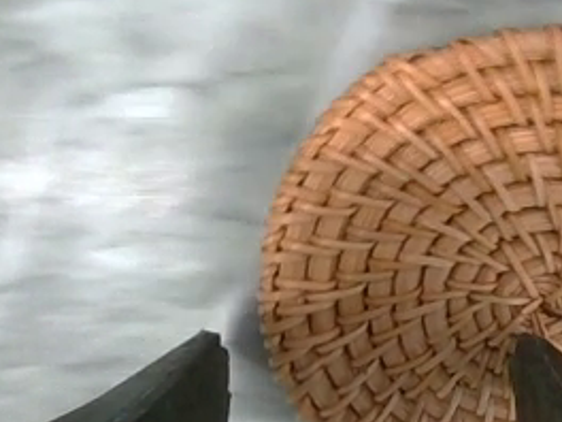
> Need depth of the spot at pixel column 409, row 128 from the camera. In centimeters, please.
Approximately 13.4 cm.
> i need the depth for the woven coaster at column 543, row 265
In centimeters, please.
Approximately 13.7 cm.
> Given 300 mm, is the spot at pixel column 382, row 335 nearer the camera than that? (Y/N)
Y.
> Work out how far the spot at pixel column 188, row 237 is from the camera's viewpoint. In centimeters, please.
Approximately 15.3 cm.
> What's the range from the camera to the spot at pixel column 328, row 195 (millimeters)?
Approximately 139 mm.
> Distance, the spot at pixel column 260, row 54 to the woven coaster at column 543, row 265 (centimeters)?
Approximately 5.9 cm.
